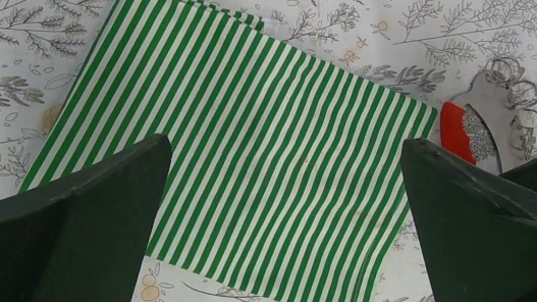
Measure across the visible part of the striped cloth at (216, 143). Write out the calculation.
Physical span ≈ 27.3 cm
Endpoints: (80, 73), (395, 235)
Apparent span = √((395 − 80)² + (235 − 73)²) = 354 px
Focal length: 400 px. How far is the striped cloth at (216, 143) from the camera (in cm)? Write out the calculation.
Distance from the camera = focal length × physical span ÷ apparent span = 400 × 27.3 ÷ 354 = 30.8 cm
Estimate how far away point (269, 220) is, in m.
0.31
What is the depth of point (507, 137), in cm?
37.1
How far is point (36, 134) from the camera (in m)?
0.29
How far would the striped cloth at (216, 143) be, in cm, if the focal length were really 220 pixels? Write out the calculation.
Distance from the camera = focal length × physical span ÷ apparent span = 220 × 27.3 ÷ 354 = 17.0 cm
